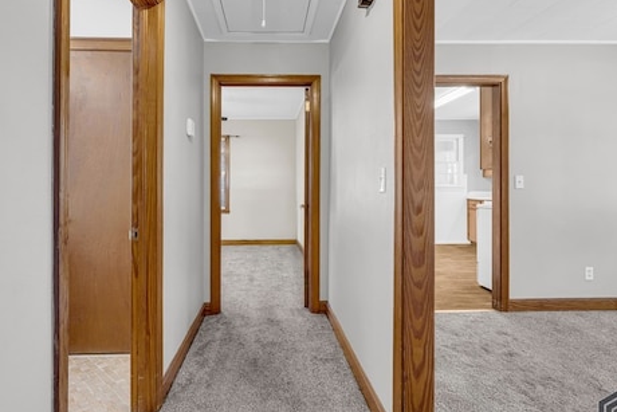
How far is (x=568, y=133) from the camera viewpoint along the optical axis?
3528mm

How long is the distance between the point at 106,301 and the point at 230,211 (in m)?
4.59

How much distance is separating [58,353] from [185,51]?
2.03m

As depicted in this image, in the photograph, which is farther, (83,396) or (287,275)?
(287,275)

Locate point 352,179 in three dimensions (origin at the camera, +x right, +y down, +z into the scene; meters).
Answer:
(0.27, -0.17, 2.41)

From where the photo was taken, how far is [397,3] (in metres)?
1.48

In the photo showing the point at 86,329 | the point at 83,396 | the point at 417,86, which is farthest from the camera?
the point at 86,329

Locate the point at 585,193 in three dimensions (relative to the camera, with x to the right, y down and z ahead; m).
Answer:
(2.44, -0.12, 3.56)

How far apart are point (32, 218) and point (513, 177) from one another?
3.60 metres

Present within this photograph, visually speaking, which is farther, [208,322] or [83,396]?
[208,322]

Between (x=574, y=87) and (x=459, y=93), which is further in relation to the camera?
(x=459, y=93)

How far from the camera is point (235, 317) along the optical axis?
3170 millimetres

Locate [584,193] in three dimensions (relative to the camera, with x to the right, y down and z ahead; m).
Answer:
(2.43, -0.12, 3.56)

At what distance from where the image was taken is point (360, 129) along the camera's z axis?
2.18 meters

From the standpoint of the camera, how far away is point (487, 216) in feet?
13.5

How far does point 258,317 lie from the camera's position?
319cm

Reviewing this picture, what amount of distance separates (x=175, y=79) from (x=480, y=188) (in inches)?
264

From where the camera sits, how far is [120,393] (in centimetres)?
200

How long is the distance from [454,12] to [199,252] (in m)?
2.67

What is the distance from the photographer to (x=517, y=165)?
11.4ft

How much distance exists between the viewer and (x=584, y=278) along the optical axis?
11.8 feet

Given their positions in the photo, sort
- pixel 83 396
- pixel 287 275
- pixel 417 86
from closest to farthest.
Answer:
pixel 417 86
pixel 83 396
pixel 287 275

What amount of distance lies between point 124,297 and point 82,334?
365mm
